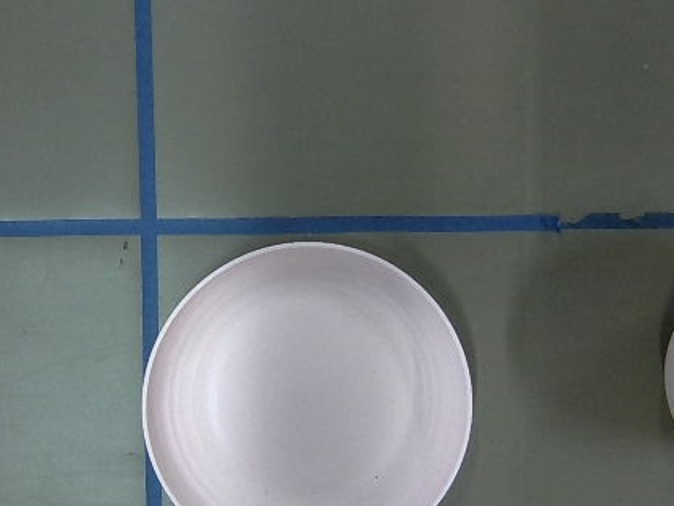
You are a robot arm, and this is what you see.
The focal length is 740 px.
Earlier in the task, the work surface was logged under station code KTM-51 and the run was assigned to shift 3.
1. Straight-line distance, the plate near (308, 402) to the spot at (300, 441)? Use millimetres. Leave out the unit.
25
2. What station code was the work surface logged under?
The work surface was logged under station code KTM-51.
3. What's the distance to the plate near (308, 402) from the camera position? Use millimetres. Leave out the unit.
469
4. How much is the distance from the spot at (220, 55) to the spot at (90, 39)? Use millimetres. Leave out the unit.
80
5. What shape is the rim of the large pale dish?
Round, like a circle
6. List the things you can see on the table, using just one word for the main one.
Bowl
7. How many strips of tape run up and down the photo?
There is one strip of tape running up and down.
